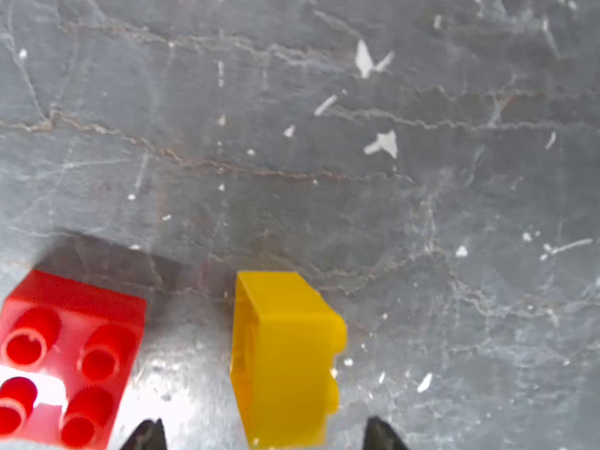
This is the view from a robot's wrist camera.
With the camera looking straight north, which compass direction, east or west, leads from the orange brick at pixel <286, 362> toward the red brick at pixel <61, 359>?
West.

A cursor meant for the orange brick at pixel <286, 362> was placed on the red brick at pixel <61, 359> by mistake. Which direction, as seen in this photo, corrects it: right or left?
Right.

